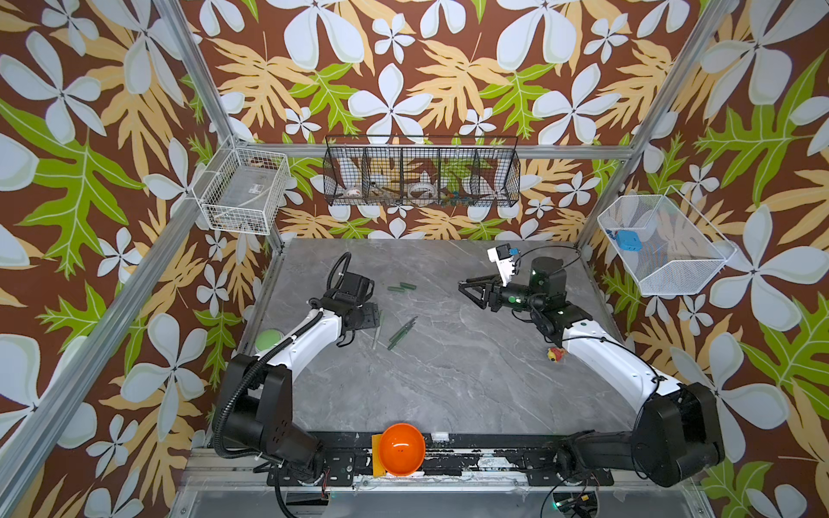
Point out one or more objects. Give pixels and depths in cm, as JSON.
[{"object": "blue object in basket", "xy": [628, 241], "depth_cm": 86.5}, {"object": "white mesh basket", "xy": [679, 252], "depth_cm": 79.6}, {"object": "black wire basket", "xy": [425, 171], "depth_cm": 100.9}]
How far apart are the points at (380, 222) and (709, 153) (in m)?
0.93
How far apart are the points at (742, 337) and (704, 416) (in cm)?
35.4
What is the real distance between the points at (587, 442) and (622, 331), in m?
0.56
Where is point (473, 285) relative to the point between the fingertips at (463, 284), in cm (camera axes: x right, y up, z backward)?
1.5, -0.1, 5.3
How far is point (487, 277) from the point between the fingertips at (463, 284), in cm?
6.0
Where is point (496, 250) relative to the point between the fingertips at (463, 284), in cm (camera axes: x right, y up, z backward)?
6.2, 7.9, 6.9
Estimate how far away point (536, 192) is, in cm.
108.5
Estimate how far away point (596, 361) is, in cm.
53.2
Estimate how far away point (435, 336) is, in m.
0.99
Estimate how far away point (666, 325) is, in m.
0.83
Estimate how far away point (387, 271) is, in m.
1.15
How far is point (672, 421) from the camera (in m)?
0.41
